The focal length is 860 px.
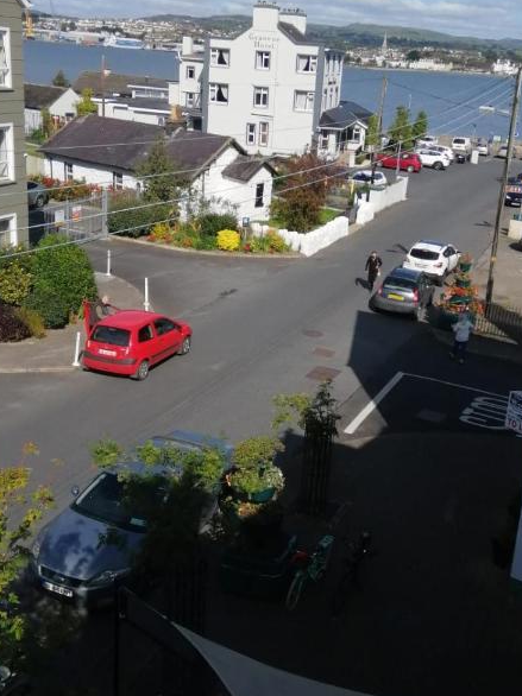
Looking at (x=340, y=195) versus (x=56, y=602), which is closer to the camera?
(x=56, y=602)

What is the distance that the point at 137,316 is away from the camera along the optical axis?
2036cm

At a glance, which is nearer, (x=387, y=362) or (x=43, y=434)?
(x=43, y=434)

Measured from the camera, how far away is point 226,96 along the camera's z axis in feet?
175

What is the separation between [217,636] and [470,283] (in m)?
20.0

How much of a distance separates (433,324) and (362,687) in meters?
16.6

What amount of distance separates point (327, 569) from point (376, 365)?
10114 millimetres

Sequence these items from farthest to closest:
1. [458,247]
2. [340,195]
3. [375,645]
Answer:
[340,195] → [458,247] → [375,645]

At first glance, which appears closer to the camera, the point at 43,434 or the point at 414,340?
the point at 43,434

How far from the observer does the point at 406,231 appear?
3950cm

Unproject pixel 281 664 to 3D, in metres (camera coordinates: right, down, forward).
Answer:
(0.24, 3.75, 10.31)

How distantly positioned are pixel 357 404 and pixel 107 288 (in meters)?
11.2

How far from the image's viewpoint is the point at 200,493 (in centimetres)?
935

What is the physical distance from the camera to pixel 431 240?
36091 mm

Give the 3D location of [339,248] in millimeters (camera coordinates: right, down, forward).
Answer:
(3263, -4127, 35699)

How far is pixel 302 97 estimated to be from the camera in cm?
5328

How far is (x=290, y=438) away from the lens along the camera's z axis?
1705cm

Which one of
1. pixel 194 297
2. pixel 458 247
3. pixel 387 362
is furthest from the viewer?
pixel 458 247

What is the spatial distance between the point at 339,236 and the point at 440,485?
2345 centimetres

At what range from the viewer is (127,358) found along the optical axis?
767 inches

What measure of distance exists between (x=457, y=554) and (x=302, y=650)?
11.0 ft

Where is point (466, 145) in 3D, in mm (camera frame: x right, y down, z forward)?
(16729, -16490, 69364)

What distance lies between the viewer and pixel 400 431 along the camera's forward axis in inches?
695
